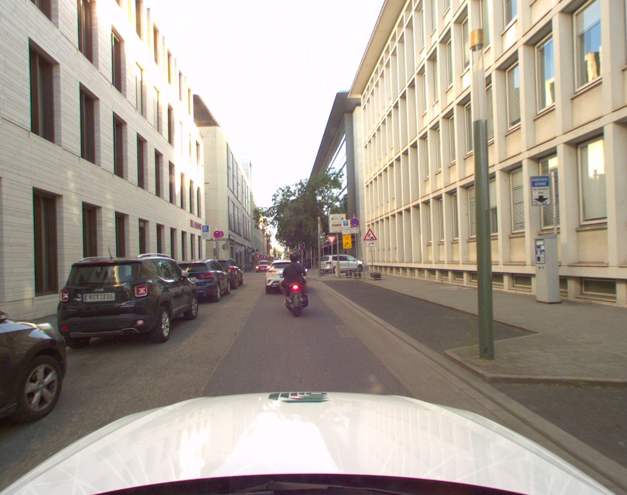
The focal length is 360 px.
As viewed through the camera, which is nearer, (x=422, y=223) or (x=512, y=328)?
(x=512, y=328)

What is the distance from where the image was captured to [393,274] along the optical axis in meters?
23.7

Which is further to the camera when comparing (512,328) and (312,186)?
(312,186)

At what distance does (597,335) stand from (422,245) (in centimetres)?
1247

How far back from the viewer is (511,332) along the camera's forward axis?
22.2 ft

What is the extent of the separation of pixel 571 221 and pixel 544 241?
911 millimetres

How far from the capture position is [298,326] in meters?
8.01

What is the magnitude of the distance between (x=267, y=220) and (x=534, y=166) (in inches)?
1684

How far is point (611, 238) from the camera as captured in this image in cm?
799

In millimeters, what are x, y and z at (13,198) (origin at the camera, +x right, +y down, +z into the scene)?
(-7606, -1213, 8625)

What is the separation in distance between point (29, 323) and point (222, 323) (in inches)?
203

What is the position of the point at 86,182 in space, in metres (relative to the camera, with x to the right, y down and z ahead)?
(-7.94, -2.25, 12.03)

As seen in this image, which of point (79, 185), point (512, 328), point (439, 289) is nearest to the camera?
point (512, 328)

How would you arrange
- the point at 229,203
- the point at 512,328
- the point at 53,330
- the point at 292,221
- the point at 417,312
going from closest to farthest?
the point at 53,330 < the point at 512,328 < the point at 417,312 < the point at 292,221 < the point at 229,203

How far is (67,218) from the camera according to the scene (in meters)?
10.9

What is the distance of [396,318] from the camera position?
344 inches

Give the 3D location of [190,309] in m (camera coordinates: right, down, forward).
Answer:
(-3.18, 1.57, 8.96)

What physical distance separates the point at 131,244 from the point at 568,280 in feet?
52.1

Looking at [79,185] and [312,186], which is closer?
[79,185]

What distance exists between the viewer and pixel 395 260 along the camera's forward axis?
23.4 meters

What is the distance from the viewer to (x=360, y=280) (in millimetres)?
20731

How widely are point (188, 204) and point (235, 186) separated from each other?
27223mm

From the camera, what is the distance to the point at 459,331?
7.07 metres
